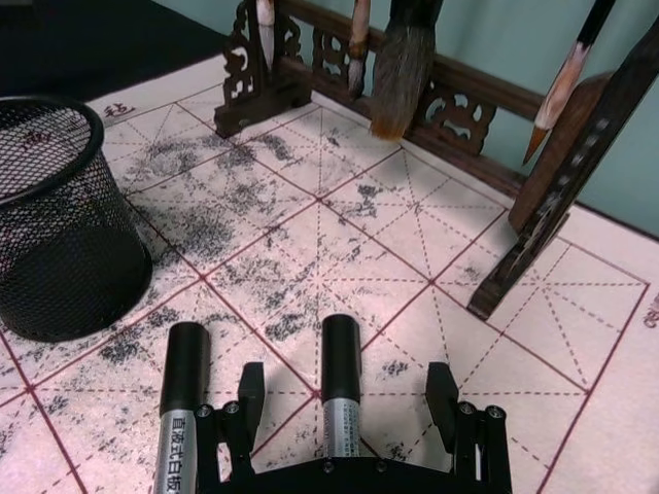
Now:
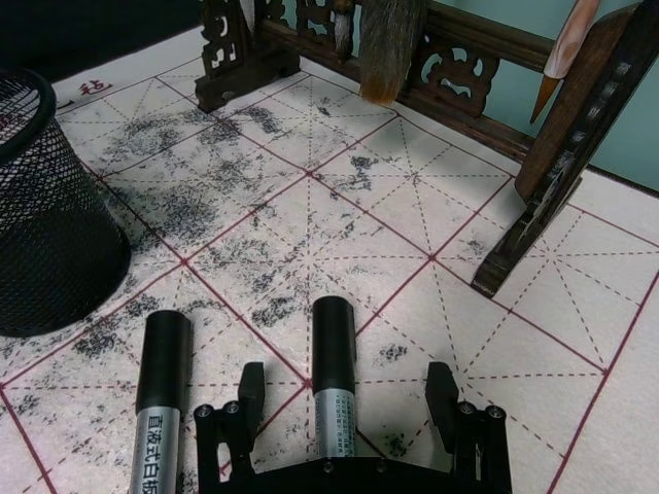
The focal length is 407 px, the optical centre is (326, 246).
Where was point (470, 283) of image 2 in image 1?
[466, 307]
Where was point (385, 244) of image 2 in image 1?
[389, 268]
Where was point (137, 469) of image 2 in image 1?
[162, 466]
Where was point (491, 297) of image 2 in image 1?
[485, 321]
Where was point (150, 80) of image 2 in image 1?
[171, 105]
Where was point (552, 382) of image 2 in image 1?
[539, 400]
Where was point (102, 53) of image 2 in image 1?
[125, 77]
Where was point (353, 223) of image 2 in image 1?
[360, 248]
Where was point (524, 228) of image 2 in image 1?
[516, 259]
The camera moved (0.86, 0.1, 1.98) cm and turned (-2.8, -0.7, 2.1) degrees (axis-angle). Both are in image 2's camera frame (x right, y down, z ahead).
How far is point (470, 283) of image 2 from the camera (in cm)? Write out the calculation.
Same point in image 1: (466, 307)
Lens distortion: small
Without the rotation = (466, 307) rotated by (2.8, 0.7, -2.1) degrees = (473, 282)
Disparity in x = 473 − 470 = 3 px, too small to triangulate
Depth ≈ 22.2 cm
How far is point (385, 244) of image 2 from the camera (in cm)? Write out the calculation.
Same point in image 1: (389, 268)
Lens distortion: small
Without the rotation = (389, 268) rotated by (2.8, 0.7, -2.1) degrees = (394, 246)
Disparity in x = 394 − 385 = 9 px, too small to triangulate
Depth ≈ 23.9 cm
